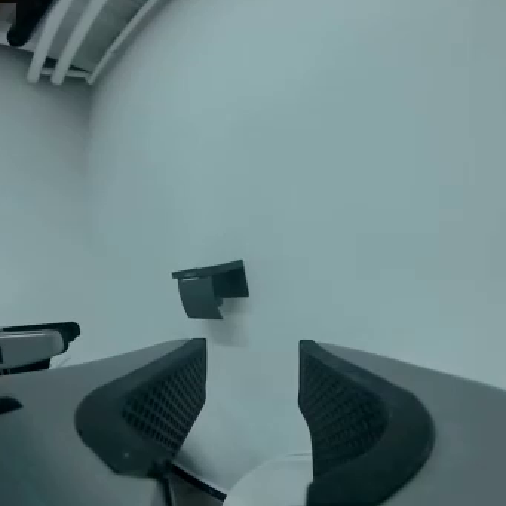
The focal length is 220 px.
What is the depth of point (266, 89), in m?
0.543
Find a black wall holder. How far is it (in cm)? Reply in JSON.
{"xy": [211, 285], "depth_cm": 50.8}
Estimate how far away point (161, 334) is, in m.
0.796
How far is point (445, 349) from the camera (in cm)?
31.7
